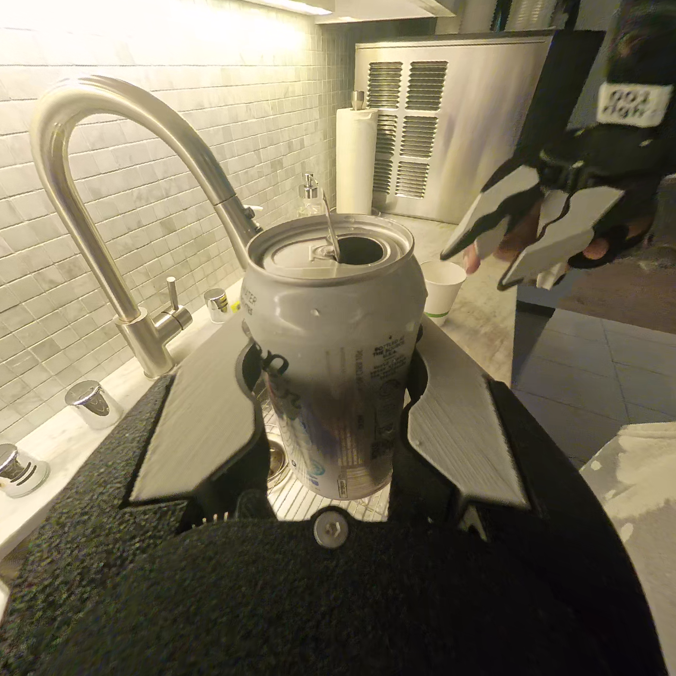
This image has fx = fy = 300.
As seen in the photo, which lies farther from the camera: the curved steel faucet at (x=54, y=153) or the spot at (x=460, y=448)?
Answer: The curved steel faucet at (x=54, y=153).
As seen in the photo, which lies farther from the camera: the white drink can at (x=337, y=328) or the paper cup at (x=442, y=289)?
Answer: The paper cup.
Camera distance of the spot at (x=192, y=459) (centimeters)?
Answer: Around 6.7 cm.
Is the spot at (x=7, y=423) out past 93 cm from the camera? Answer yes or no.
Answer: No.
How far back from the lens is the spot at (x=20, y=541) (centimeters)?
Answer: Around 34.3 cm.
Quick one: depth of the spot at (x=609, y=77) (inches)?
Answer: Around 8.0 in.
